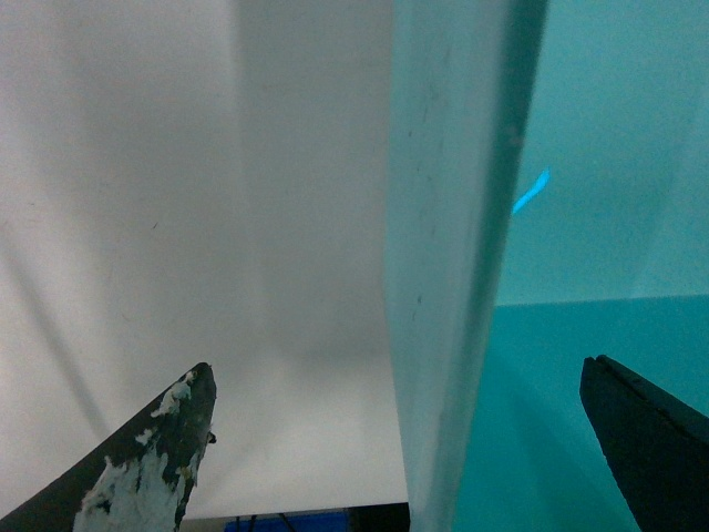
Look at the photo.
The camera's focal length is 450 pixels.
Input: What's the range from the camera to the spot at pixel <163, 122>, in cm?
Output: The camera is 12.9 cm from the spot at pixel <163, 122>.
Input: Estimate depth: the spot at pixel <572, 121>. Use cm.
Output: That's 14.1 cm.
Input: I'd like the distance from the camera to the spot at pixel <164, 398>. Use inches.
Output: Roughly 3.3 in from the viewpoint.
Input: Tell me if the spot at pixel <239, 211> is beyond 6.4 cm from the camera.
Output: yes
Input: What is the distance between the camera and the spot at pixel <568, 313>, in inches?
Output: Maybe 6.7 in.
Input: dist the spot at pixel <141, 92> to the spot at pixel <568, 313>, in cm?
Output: Around 16.2 cm.
